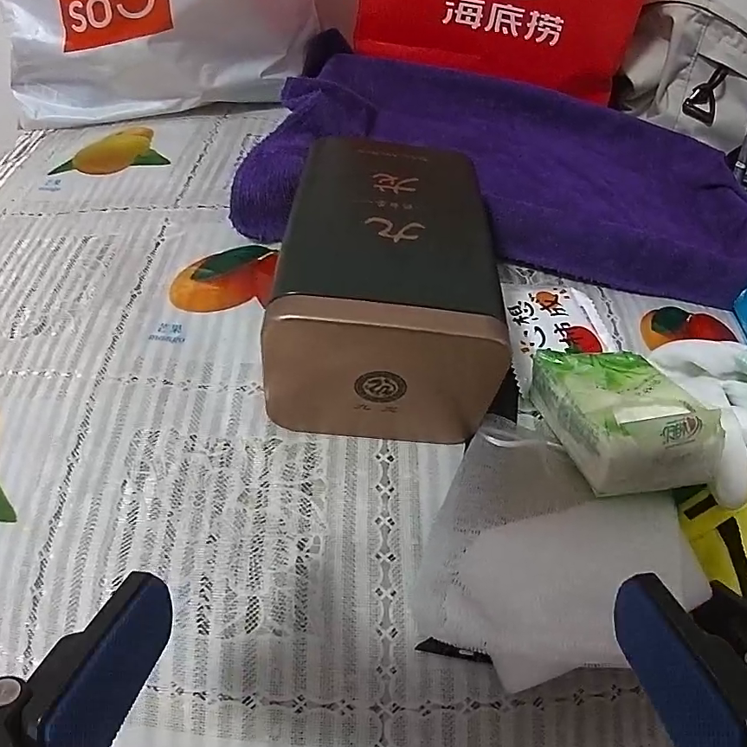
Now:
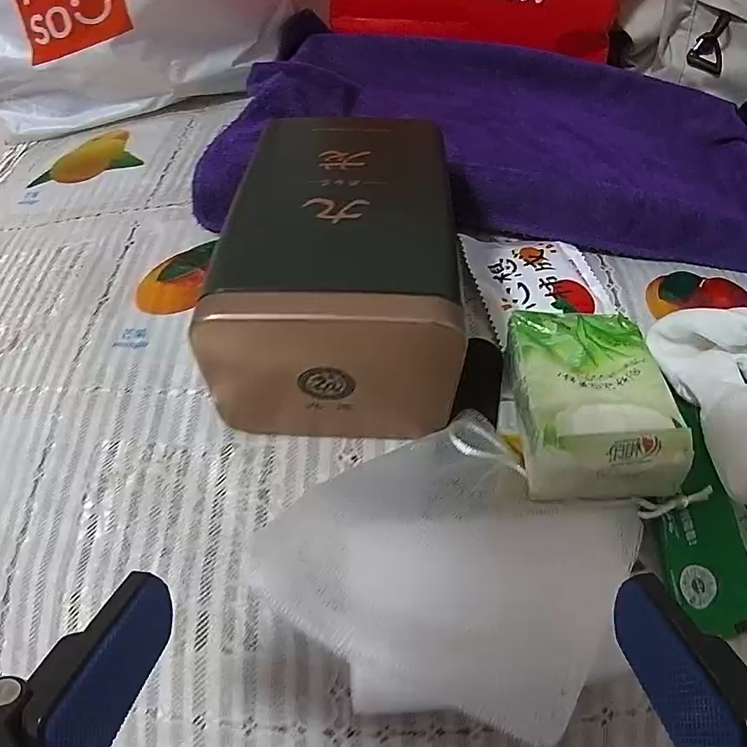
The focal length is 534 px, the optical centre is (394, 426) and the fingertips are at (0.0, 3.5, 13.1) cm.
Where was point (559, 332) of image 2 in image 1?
[579, 364]
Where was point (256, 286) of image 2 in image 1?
[327, 292]
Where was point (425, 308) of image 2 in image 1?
[479, 325]
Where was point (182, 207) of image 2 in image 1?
[213, 210]
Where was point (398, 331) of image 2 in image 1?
[456, 343]
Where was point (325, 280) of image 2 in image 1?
[391, 294]
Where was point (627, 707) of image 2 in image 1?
[633, 686]
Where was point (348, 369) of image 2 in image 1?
[404, 374]
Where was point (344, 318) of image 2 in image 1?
[409, 328]
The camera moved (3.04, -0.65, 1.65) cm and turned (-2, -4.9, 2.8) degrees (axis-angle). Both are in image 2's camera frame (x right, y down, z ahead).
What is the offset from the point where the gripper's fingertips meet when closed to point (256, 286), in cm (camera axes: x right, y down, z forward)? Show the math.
Same point in image 1: (327, 292)
Lens distortion: small
Without the rotation = (327, 292) rotated by (2, 4.9, -2.8) degrees = (366, 275)
Parallax in x = 366 - 256 = 110 px
Pixels from centre = 366 - 394 = -28 px
Depth = (focal length * move right - pixels from centre * move ahead) / parallax = (534 * 3.04 - (-28) * 1.65) / 110 = (1623.36 - (-46.2)) / 110 = 1669.56 / 110 = 15.2 cm
Right of the camera ≈ -4.1 cm
Down from the camera ≈ -4.2 cm
From the fingertips = (right, down, depth) - fingertips = (-4.1, -4.2, 15.2) - (0.0, 3.5, 13.1) = (-4.1, -7.7, 2.1) cm
Would the fingertips close on that exact spot? no
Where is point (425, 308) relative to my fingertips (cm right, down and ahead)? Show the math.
Same point in image 1: (479, 325)
Lens distortion: small
Without the rotation = (479, 325) rotated by (2, 4.9, -2.8) degrees = (522, 298)
Parallax in x = 522 - 425 = 97 px
Pixels from centre = 522 - 394 = 128 px
Depth = (focal length * move right - pixels from centre * move ahead) / parallax = (534 * 3.04 - 128 * 1.65) / 97 = (1623.36 - 211.2) / 97 = 1412.16 / 97 = 14.6 cm
Right of the camera = (x - centre x) * depth / focal length = (425 - 394) * 14.6 / 534 = 0.8 cm
Down from the camera = (y - centre y) * depth / focal length = (308 - 426) * 14.6 / 534 = -3.2 cm
From the fingertips = (right, down, depth) - fingertips = (0.8, -3.2, 14.6) - (0.0, 3.5, 13.1) = (0.8, -6.7, 1.5) cm
Would the fingertips close on that exact spot? no
